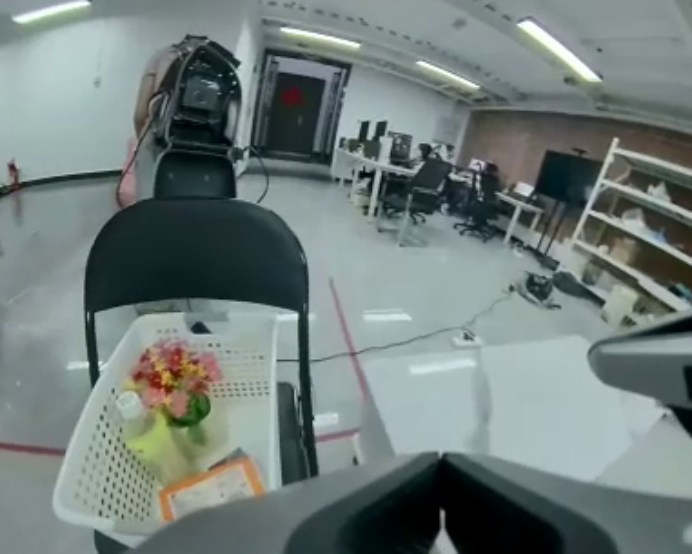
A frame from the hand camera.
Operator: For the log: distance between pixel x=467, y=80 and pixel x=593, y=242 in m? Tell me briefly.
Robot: Best guess: 3.62 metres.
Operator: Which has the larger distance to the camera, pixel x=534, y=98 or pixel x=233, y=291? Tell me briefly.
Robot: Pixel x=534, y=98.
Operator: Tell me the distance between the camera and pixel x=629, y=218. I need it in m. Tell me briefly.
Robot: Maybe 2.01 metres.
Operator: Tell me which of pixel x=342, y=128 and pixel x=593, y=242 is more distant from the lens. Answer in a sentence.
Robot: Pixel x=342, y=128 is the more distant one.
